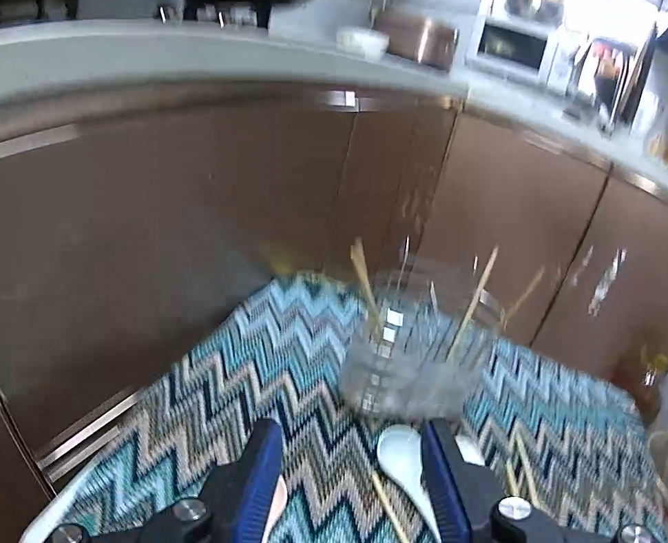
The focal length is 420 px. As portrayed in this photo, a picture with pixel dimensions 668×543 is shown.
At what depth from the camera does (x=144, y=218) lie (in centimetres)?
36.3

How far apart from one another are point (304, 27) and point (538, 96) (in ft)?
2.906

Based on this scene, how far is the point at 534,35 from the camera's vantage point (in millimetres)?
1297

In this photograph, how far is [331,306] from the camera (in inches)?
23.16

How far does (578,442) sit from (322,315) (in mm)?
378

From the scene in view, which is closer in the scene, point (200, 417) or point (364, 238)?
point (200, 417)

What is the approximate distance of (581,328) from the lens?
42.80 inches

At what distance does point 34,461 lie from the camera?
315 millimetres

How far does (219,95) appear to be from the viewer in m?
0.377

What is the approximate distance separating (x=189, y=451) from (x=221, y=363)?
0.402ft

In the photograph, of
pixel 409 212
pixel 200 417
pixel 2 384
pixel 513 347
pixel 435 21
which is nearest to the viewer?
pixel 2 384

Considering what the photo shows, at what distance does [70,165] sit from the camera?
0.886 ft

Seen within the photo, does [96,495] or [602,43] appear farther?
[602,43]

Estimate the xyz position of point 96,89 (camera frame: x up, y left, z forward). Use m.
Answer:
(0.141, 0.178, 0.261)

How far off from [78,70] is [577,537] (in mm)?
354

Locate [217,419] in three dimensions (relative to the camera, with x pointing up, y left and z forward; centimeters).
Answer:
(-14.1, 11.4, 38.2)

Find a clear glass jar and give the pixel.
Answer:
(413,343)

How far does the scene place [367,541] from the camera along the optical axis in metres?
0.296
